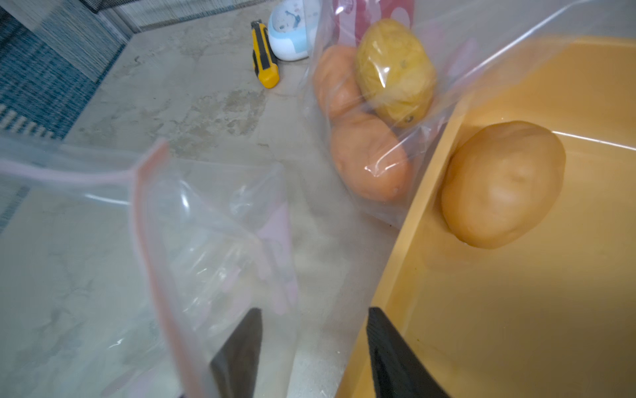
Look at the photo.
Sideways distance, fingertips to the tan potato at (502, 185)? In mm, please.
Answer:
123 mm to the right.
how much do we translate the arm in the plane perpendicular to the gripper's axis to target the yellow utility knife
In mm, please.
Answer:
80 mm to the left, 112 mm up.
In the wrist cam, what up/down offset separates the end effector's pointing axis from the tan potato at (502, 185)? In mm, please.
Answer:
29 mm up.
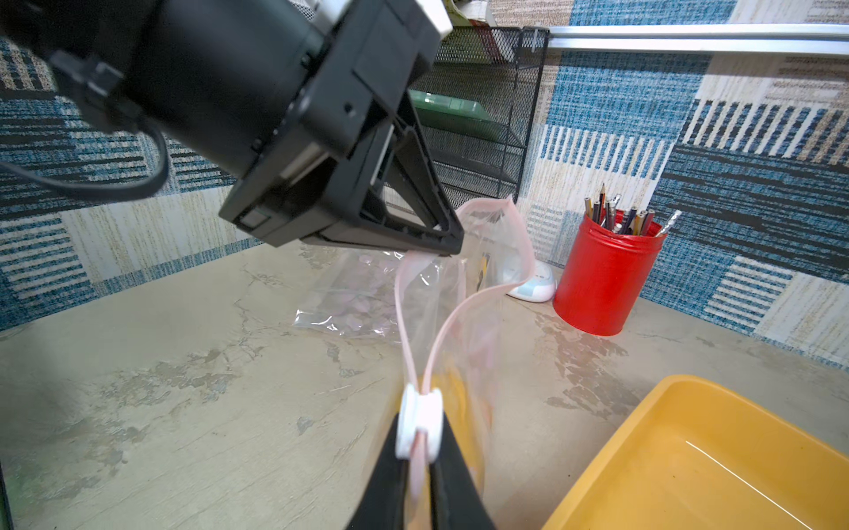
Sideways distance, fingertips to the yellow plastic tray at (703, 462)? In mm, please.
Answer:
281 mm to the right.
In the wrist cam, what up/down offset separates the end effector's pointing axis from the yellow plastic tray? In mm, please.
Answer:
211 mm down.
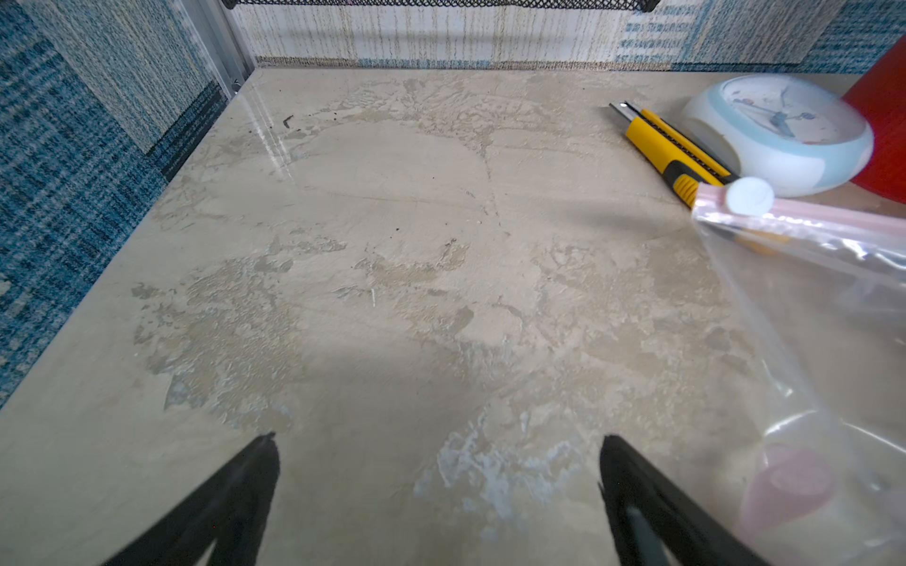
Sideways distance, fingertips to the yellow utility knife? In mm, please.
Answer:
180 mm to the right.
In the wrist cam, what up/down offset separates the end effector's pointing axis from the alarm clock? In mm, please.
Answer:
72 mm up.
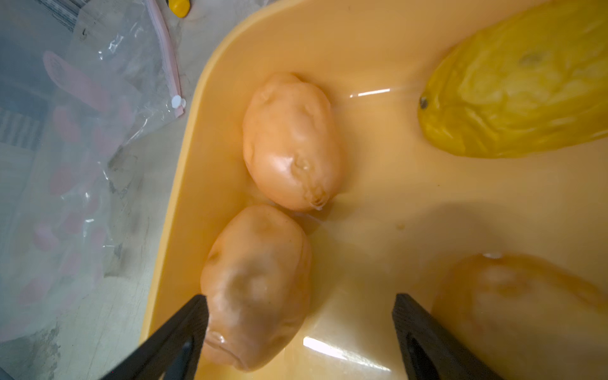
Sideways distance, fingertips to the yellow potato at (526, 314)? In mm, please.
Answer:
73 mm to the right.
